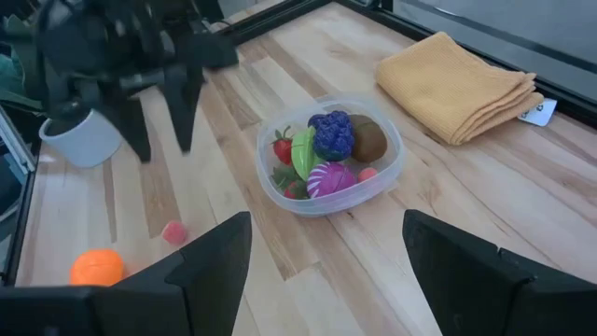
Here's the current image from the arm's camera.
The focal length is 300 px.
Of the two candidates, the strawberry at 282,147 and the folded orange cloth at 457,82, the one nearest the TCP is the strawberry.
